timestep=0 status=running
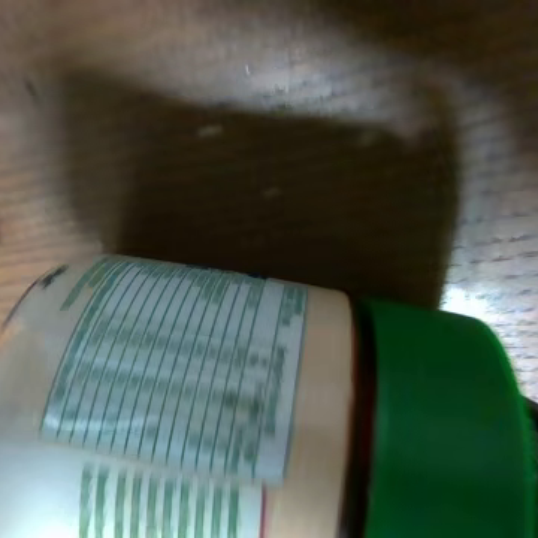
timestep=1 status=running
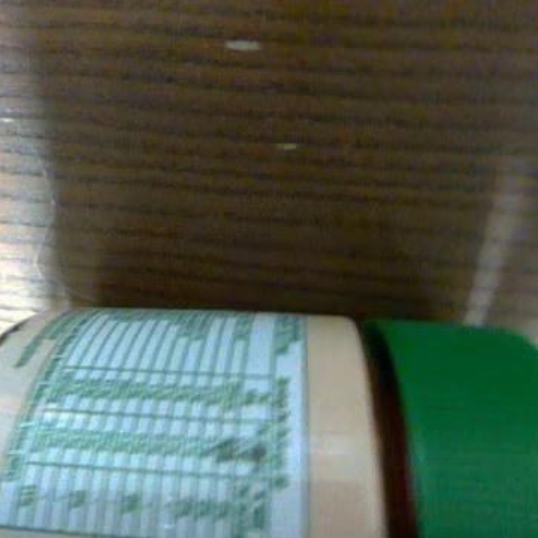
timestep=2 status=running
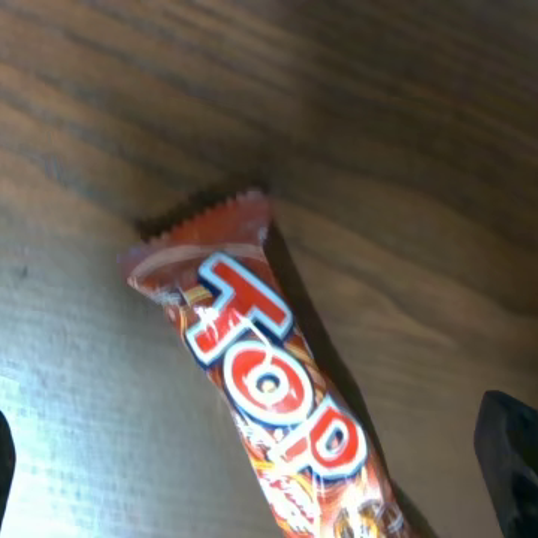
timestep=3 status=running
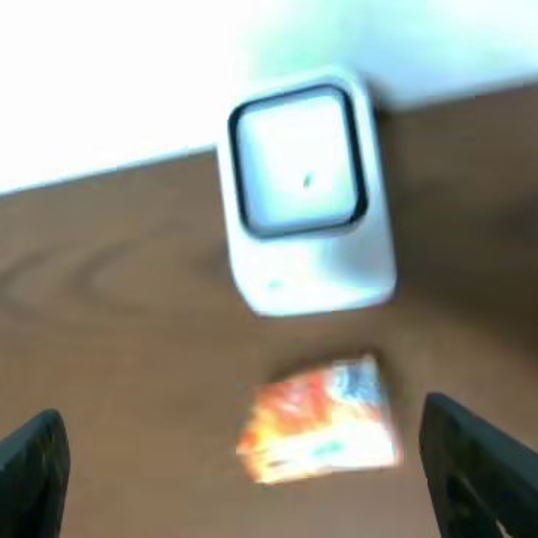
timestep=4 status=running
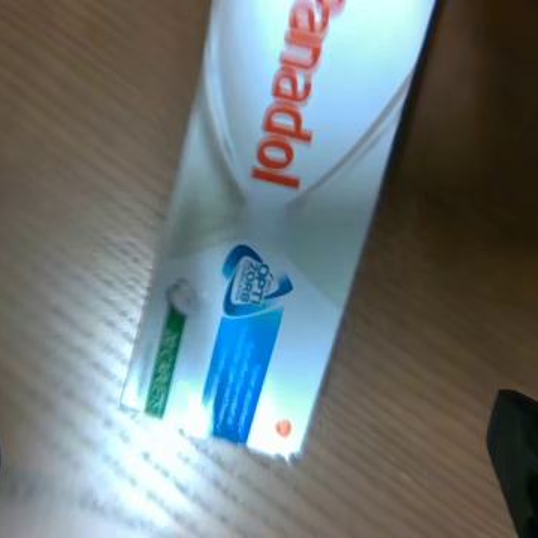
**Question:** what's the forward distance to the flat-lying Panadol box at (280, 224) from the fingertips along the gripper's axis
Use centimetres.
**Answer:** 3.6 centimetres

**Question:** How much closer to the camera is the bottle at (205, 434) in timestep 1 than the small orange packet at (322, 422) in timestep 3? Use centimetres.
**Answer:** 22.4 centimetres

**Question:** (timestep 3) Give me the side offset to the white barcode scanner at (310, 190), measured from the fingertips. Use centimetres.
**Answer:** 4.3 centimetres to the right

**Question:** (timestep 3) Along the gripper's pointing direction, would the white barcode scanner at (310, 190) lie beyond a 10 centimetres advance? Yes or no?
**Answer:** yes

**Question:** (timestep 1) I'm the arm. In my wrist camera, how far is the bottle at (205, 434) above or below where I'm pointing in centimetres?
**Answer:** 2.9 centimetres up

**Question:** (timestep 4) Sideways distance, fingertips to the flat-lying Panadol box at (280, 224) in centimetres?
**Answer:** 1.1 centimetres to the right

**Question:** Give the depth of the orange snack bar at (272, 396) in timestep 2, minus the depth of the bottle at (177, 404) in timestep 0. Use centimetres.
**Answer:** 8.5 centimetres

